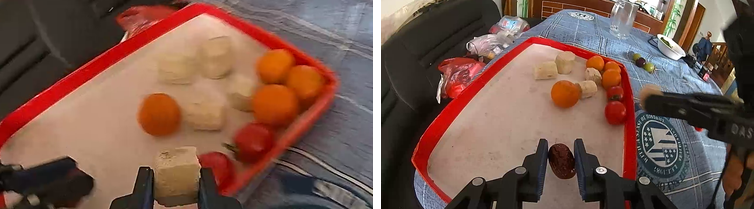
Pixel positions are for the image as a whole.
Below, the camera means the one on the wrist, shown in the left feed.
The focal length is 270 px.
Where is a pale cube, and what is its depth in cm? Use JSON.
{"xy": [176, 176], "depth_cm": 11.6}
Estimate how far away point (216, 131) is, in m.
0.219
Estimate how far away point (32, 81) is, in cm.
85.6
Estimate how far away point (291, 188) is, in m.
0.170
